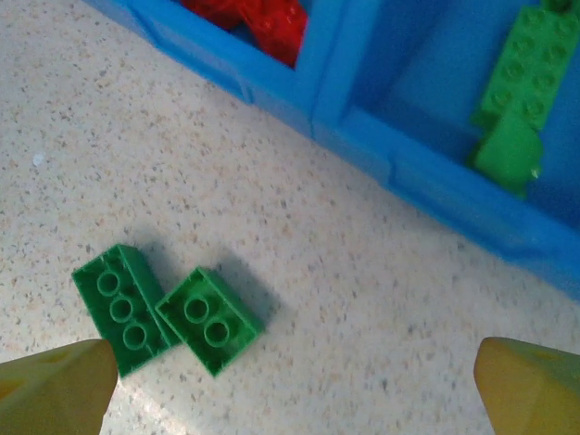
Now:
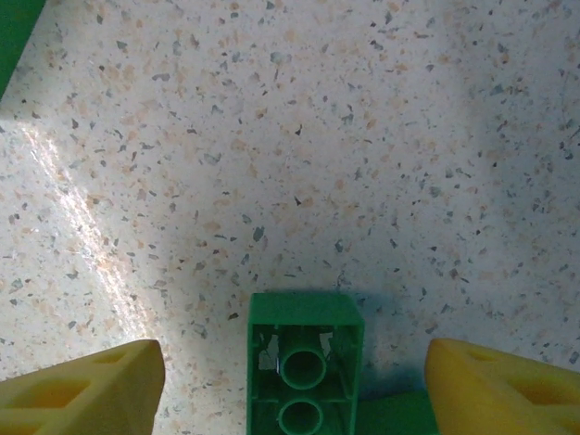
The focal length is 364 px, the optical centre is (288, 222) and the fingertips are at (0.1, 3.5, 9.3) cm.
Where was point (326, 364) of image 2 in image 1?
[120, 278]
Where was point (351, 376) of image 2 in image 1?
[135, 282]
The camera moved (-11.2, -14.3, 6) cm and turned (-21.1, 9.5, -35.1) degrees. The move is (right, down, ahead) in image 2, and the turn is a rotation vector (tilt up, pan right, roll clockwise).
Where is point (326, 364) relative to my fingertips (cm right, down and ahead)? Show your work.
Same point in image 1: (120, 278)
Lens distortion: small
Without the rotation = (120, 278) rotated by (21.1, -9.5, 35.1) degrees = (70, 1)
Shift in y = 1 − 364 = -363 px
Pixels from centre = 1 − 222 = -221 px
Depth = (focal length × move down − pixels from centre × move ahead) ÷ shift = (364 × (-14.3) − (-221) × 6) ÷ (-363) = (-5205.2 − (-1326)) ÷ (-363) = -3879.2 ÷ (-363) = 10.7 cm
Right of the camera = (x − centre x) × depth ÷ focal length = (326 − 288) × 10.7 ÷ 364 = 1.1 cm
Down from the camera = (y − centre y) × depth ÷ focal length = (364 − 222) × 10.7 ÷ 364 = 4.2 cm
From the fingertips = (right, down, depth) − fingertips = (1.1, 4.2, 10.7) − (0.1, 3.5, 9.3) = (1.0, 0.7, 1.4) cm
Would closing now pinch that exact spot? maybe
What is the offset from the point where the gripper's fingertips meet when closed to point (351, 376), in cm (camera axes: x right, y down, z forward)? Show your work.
Same point in image 1: (135, 282)
Lens distortion: small
Without the rotation = (135, 282) rotated by (21.1, -9.5, 35.1) degrees = (85, 18)
Shift in y = 18 − 376 = -358 px
Pixels from centre = 18 − 222 = -204 px
Depth = (focal length × move down − pixels from centre × move ahead) ÷ shift = (364 × (-14.3) − (-204) × 6) ÷ (-358) = (-5205.2 − (-1224)) ÷ (-358) = -3981.2 ÷ (-358) = 11.1 cm
Right of the camera = (x − centre x) × depth ÷ focal length = (351 − 288) × 11.1 ÷ 364 = 1.9 cm
Down from the camera = (y − centre y) × depth ÷ focal length = (376 − 222) × 11.1 ÷ 364 = 4.7 cm
From the fingertips = (right, down, depth) − fingertips = (1.9, 4.7, 11.1) − (0.1, 3.5, 9.3) = (1.8, 1.2, 1.8) cm
Would closing now pinch that exact spot? no
